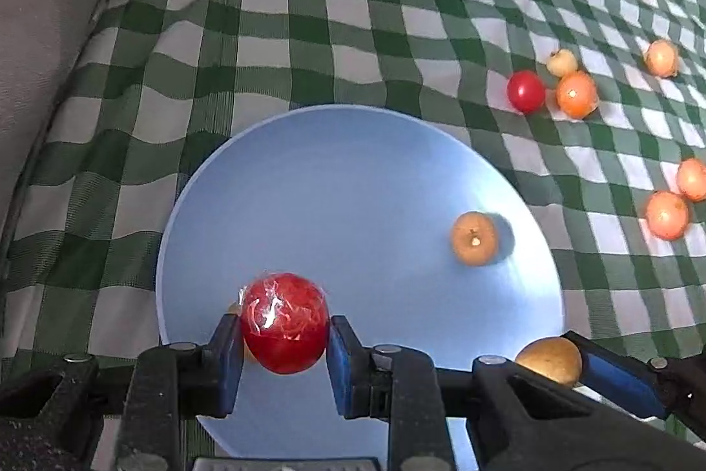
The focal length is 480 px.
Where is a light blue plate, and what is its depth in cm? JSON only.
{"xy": [333, 167], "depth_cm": 23.8}
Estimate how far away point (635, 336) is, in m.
0.230
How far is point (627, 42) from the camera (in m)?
0.384
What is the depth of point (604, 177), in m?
0.291
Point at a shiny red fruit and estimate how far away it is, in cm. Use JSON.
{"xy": [285, 322], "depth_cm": 13.2}
